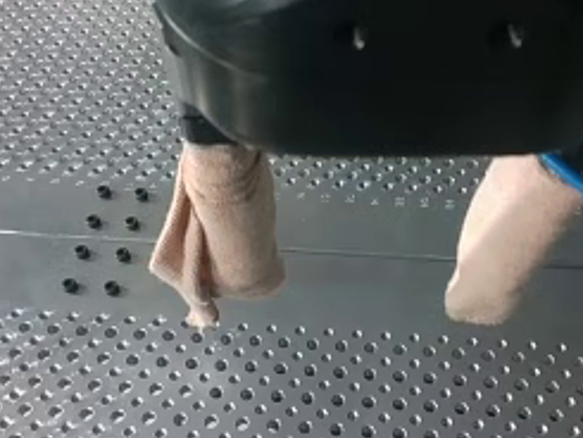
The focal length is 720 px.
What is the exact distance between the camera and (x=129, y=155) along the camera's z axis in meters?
0.61

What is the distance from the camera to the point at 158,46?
2.323 feet

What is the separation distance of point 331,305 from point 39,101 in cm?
33.8

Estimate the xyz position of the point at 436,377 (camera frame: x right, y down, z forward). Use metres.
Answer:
(0.096, 0.104, 0.471)

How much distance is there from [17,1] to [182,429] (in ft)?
1.67

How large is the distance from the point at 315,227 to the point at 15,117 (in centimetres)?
29.1

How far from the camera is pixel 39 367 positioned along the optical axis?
0.49 m

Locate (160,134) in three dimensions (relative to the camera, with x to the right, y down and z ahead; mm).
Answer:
(-112, -73, 629)

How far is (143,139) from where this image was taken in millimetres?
625

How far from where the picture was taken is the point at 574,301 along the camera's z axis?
0.50 meters

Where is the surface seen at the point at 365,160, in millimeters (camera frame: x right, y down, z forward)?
(61, -48, 596)

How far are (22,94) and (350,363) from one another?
39.5cm

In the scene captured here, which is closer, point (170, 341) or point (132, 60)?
point (170, 341)

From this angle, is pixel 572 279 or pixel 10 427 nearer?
pixel 10 427

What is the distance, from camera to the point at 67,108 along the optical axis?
2.141ft

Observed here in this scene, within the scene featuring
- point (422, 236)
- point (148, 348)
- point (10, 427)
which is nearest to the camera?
point (10, 427)

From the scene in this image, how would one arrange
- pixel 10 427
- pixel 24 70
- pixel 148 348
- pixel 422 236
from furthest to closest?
1. pixel 24 70
2. pixel 422 236
3. pixel 148 348
4. pixel 10 427

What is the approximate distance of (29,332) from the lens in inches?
19.99

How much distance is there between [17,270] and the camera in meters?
0.54

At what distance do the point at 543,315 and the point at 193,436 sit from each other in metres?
0.25

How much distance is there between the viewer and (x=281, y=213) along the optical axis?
56.0 cm

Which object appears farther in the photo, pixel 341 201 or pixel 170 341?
pixel 341 201

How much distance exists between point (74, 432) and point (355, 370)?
7.14 inches
